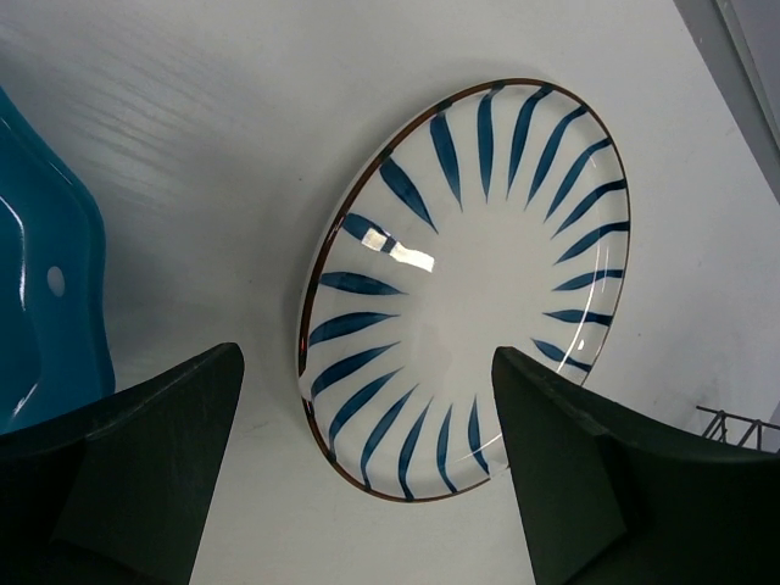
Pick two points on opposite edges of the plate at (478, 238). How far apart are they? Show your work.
True size ≈ 19.6 cm
Edges: (364, 489), (564, 89)
Apparent size = sqrt((564 - 364)^2 + (489 - 89)^2) = 447 px
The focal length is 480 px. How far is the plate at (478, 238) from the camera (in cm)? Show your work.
Depth = focal length * true size / apparent size = 480 * 19.6 / 447 = 21.0 cm
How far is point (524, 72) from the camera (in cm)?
20.5
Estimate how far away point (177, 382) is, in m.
0.107
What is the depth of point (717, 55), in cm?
29.1
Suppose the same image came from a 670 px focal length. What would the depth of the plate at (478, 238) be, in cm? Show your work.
Depth = focal length * true size / apparent size = 670 * 19.6 / 447 = 29.4 cm
